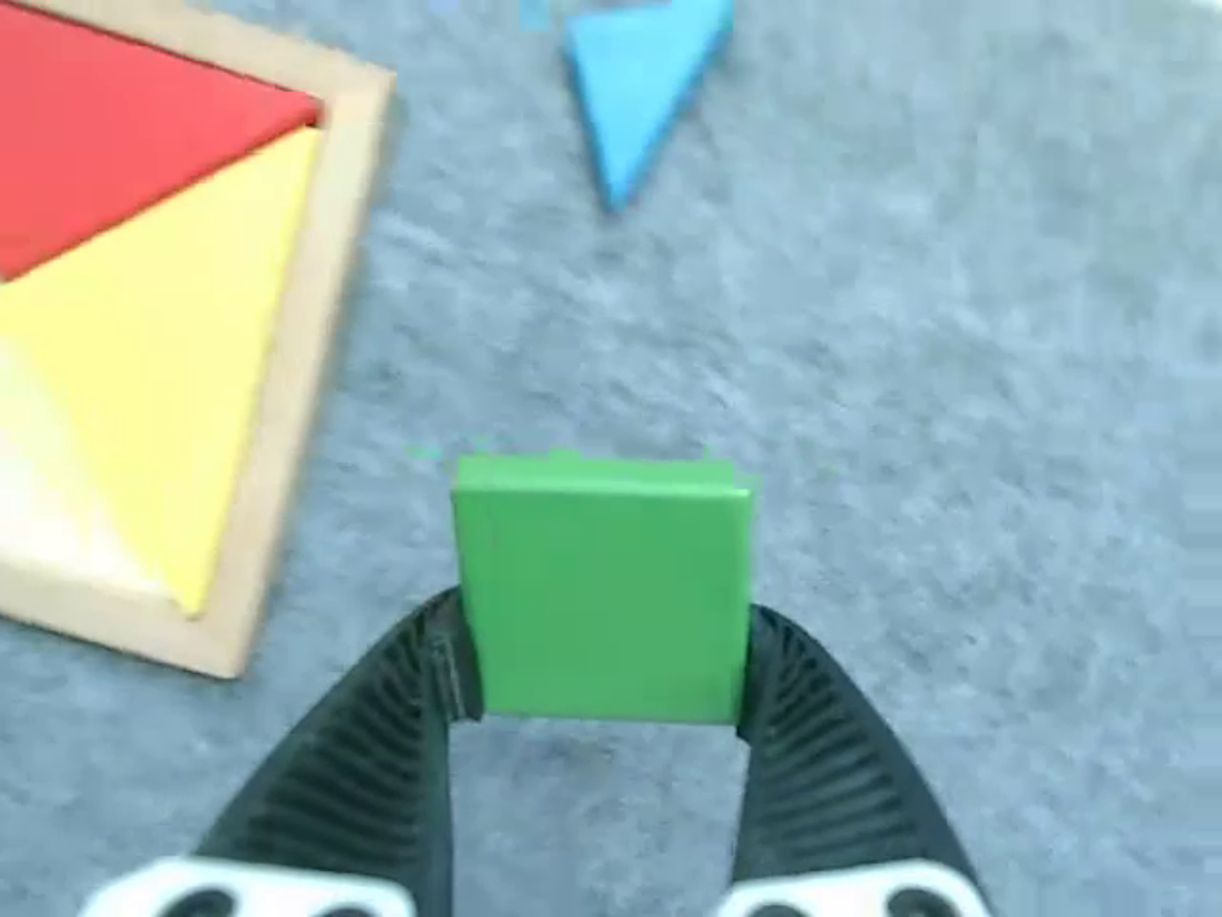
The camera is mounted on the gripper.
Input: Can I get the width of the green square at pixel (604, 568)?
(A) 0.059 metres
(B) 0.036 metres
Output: (B)
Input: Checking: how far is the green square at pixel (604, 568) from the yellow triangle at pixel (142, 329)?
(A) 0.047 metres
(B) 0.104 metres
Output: (B)
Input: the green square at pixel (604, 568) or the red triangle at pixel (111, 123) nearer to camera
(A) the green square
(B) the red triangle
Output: (A)
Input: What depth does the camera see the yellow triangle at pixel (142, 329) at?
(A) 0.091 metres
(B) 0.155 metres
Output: (B)
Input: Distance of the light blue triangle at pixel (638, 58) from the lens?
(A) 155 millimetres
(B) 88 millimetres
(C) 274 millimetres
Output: (A)
